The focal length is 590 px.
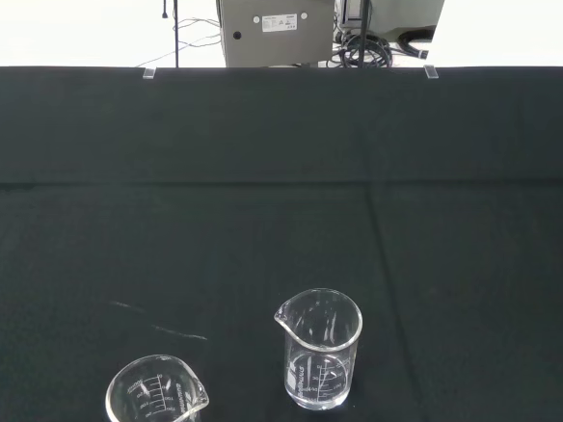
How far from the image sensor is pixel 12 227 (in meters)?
0.724

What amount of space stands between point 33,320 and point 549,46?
1.210 meters

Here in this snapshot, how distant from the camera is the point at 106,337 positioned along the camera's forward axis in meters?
0.604

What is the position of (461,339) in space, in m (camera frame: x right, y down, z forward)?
(0.186, 0.133, 0.610)

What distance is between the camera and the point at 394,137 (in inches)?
35.10

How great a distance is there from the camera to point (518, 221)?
0.753 meters

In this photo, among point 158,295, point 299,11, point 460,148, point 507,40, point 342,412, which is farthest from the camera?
point 299,11

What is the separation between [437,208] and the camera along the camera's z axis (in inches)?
30.22

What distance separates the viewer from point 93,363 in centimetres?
58.1

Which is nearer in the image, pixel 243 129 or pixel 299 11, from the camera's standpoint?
pixel 243 129

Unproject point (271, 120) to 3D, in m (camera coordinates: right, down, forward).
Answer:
(-0.016, -0.141, 0.919)

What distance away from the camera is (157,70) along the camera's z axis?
3.382 feet

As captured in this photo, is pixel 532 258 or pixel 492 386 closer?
pixel 492 386

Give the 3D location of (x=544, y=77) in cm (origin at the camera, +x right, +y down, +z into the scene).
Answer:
(46.4, -23.7, 104.4)

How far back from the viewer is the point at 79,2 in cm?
328.2

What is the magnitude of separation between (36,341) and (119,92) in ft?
1.634

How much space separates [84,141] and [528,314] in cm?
63.5

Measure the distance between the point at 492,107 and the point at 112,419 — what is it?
2.549ft

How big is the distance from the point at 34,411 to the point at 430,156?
0.602 meters

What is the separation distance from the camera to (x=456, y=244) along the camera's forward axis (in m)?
0.718

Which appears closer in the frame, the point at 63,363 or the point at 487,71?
the point at 63,363

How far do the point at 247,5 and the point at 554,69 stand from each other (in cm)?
152.6

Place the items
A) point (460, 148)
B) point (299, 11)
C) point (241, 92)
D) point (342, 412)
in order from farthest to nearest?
point (299, 11) → point (241, 92) → point (460, 148) → point (342, 412)
